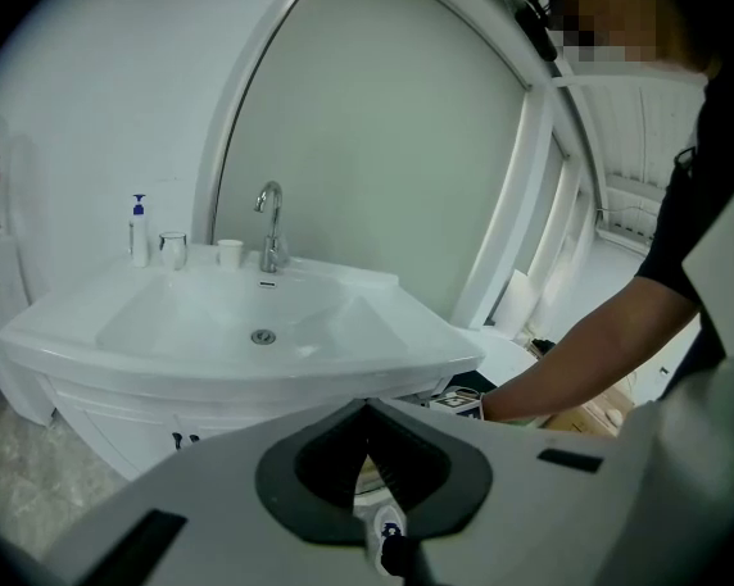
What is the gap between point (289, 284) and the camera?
571 millimetres

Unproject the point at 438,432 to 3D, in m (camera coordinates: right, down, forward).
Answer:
(0.028, 0.054, 0.063)

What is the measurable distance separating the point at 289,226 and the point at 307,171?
0.235m

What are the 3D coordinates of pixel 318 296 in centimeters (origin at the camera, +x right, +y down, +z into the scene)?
(-15.6, 1.2, 61.6)

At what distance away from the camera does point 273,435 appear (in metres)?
0.060

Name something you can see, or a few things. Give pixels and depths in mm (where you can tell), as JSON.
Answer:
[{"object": "faucet", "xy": [268, 253], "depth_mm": 534}, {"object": "sink", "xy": [141, 334]}]

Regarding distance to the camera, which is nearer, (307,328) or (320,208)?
(307,328)

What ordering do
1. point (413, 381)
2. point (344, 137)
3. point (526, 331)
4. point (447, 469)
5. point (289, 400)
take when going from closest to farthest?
point (447, 469) → point (289, 400) → point (413, 381) → point (344, 137) → point (526, 331)

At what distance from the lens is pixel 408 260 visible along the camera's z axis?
1080 mm

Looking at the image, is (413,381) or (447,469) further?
(413,381)

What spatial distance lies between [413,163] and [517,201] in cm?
83.0

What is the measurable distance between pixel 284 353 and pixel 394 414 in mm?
462

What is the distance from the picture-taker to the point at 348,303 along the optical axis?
0.656 m

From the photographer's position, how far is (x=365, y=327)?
1.830 ft

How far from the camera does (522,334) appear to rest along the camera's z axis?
6.561 ft

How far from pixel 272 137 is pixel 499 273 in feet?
5.011

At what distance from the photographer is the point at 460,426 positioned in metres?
0.067

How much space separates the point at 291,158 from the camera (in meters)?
0.637
